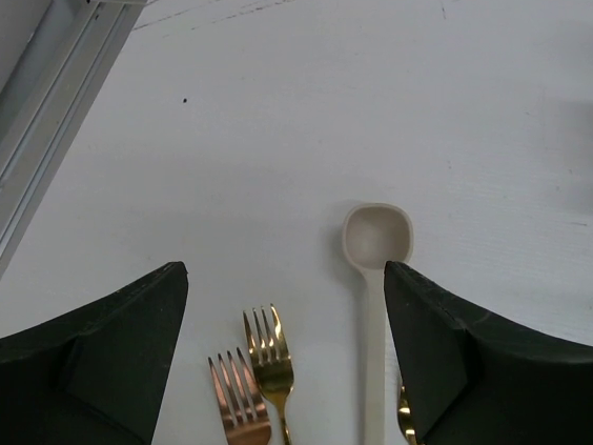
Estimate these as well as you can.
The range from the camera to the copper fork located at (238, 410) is 240 mm.
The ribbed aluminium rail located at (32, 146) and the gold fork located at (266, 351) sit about 284 mm from each other.
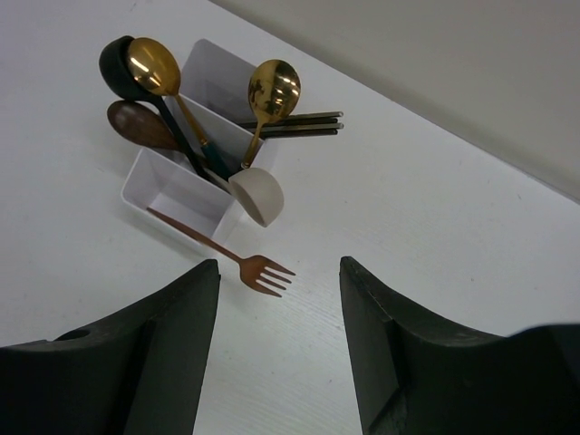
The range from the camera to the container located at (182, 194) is 377 mm.
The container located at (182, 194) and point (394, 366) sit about 340 mm from each other.
